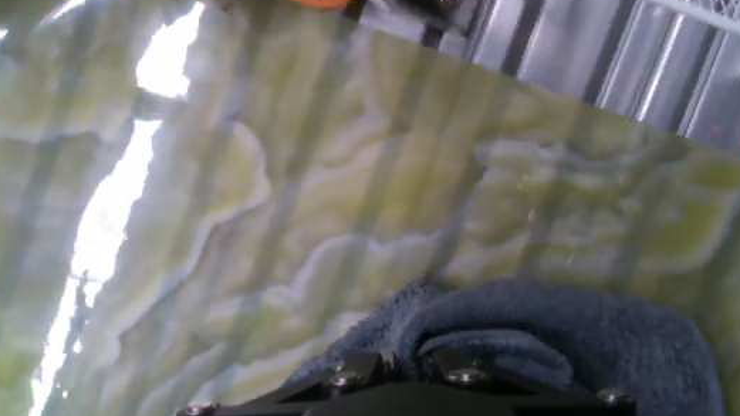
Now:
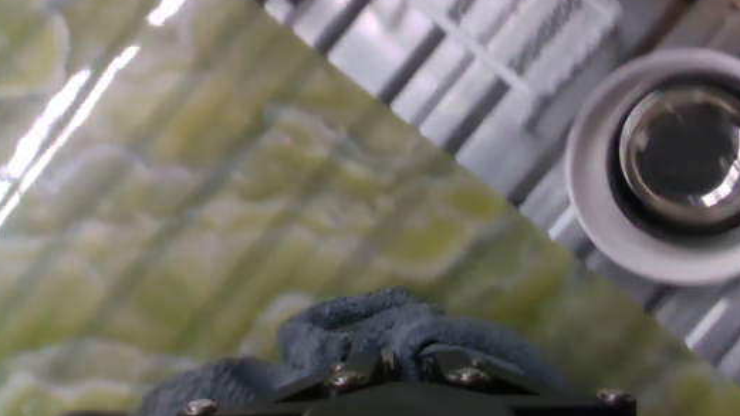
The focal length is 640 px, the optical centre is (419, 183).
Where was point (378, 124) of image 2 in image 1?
[594, 127]
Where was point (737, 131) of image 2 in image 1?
out of view
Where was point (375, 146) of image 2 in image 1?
[599, 151]
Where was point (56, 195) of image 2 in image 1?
[299, 300]
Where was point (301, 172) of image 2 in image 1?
[533, 200]
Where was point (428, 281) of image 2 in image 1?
[698, 269]
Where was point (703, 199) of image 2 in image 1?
out of view
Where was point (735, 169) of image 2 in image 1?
out of view
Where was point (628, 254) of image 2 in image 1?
out of view
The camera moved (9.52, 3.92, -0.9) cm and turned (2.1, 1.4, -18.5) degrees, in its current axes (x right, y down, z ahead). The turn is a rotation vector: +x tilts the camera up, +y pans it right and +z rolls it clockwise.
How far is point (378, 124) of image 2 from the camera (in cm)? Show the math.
In image 1: (594, 127)
Lens distortion: small
Corrected for the turn = (594, 127) rotated by (-2.1, -1.4, 18.5) degrees = (582, 206)
Parallax in x = 582 - 378 = 204 px
Pixels from centre = 582 - 419 = 163 px
Depth = (focal length · move right - pixels from centre · move ahead) / parallax = (640 · 9.52 - 163 · (-0.9)) / 204 = (6092.8 - (-146.7)) / 204 = 6239.5 / 204 = 30.6 cm
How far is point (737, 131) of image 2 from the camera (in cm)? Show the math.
In image 1: out of view, so can't triangulate
Estimated depth ≈ 28.0 cm
